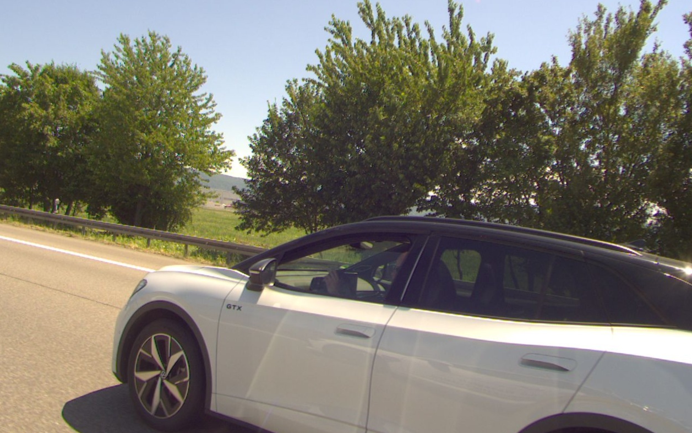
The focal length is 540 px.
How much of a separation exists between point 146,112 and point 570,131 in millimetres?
21616

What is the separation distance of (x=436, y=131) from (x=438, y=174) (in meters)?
1.42

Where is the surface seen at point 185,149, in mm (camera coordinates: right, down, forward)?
(-7849, -3136, 26686)

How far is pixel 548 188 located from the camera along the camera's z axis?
16190 millimetres

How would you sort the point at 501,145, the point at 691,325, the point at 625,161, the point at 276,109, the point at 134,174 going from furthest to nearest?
the point at 134,174, the point at 276,109, the point at 501,145, the point at 625,161, the point at 691,325

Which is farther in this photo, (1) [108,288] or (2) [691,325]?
(1) [108,288]

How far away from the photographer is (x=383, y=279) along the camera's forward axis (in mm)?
3037

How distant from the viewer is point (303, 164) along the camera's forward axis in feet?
72.3

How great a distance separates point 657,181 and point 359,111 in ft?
31.7

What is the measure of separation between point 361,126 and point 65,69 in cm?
2438

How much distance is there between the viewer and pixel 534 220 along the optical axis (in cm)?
1768

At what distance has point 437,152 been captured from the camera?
59.7 feet

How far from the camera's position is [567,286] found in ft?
8.31

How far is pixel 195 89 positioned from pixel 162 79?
2053 millimetres

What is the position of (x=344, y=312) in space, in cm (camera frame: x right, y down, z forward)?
(-1, 52, 304)

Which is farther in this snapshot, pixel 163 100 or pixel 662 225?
pixel 163 100

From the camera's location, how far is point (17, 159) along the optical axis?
104ft

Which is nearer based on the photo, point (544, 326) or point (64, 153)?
point (544, 326)

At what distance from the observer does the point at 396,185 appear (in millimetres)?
18352

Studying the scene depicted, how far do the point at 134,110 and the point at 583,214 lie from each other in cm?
2450

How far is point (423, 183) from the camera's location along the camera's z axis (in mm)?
18403

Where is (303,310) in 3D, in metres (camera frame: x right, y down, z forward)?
(-0.25, 0.53, 3.16)

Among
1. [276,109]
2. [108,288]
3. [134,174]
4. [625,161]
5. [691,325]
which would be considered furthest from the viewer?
[134,174]
